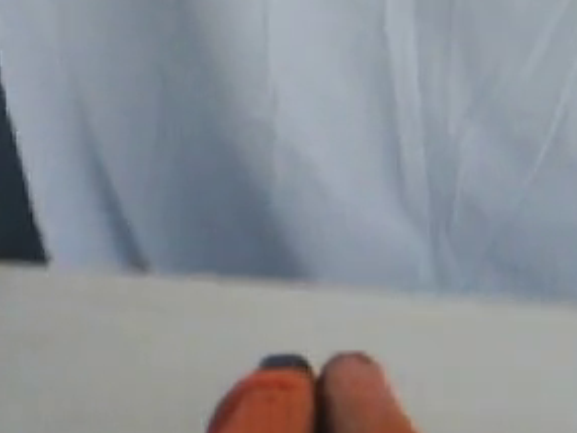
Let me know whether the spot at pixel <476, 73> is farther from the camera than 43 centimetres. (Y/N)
Y
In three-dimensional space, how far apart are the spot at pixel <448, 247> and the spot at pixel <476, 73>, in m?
Straight line: 0.159 metres.
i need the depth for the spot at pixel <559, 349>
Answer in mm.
Its depth is about 667 millimetres.
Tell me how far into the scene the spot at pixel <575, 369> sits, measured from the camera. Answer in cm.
64.2 centimetres.
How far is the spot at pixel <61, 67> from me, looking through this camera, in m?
About 0.850 metres from the camera.
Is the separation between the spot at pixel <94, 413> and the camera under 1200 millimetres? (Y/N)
Y
